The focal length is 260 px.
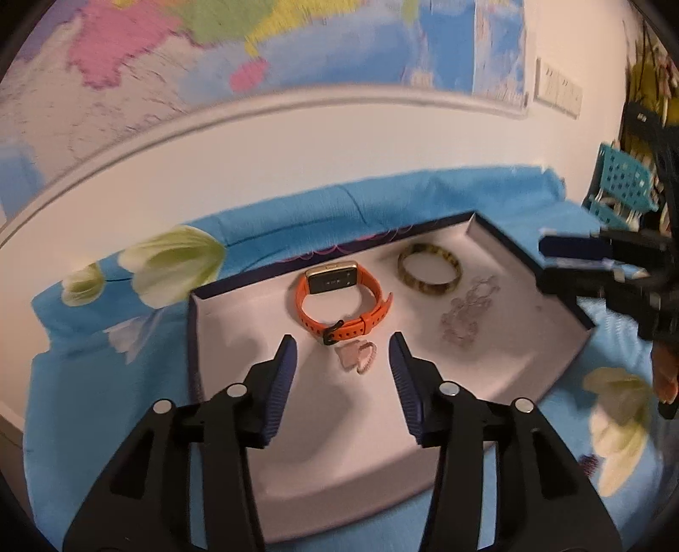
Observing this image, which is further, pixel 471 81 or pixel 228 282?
pixel 471 81

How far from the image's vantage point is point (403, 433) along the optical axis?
0.441 ft

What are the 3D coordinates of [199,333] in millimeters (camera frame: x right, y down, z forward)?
(-108, 46, 174)

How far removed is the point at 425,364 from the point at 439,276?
150 mm

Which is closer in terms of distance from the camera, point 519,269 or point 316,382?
point 316,382

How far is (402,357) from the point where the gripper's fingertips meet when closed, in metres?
0.04

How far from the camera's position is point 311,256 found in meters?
0.21

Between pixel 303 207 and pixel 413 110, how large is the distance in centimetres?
17.1

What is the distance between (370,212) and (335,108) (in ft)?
0.40

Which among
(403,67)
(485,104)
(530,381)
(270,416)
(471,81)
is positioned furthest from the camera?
(485,104)

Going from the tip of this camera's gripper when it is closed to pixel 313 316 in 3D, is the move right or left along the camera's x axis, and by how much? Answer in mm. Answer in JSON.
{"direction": "left", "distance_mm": 21}

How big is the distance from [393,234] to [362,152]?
0.11 m

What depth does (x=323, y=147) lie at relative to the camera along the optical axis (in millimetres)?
247

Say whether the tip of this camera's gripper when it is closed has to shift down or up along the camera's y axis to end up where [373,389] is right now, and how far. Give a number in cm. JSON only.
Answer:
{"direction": "down", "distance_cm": 4.0}

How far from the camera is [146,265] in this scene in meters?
0.22

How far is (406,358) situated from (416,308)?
112mm

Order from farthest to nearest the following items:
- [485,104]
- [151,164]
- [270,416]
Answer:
[485,104]
[151,164]
[270,416]

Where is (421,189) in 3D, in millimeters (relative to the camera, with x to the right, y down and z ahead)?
(99, -103, 300)

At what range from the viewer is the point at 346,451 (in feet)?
0.42

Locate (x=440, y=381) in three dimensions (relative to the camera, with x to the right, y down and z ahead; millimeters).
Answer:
(35, 38, 83)

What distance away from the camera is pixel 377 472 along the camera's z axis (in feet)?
0.39

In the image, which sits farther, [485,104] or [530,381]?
[485,104]

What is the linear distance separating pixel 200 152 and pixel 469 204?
341mm

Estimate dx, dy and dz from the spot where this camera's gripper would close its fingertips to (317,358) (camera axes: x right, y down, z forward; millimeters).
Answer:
(-16, 24, 44)

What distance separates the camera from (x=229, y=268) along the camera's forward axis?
0.860 ft

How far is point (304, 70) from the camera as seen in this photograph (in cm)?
18.7

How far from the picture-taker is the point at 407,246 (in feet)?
0.81
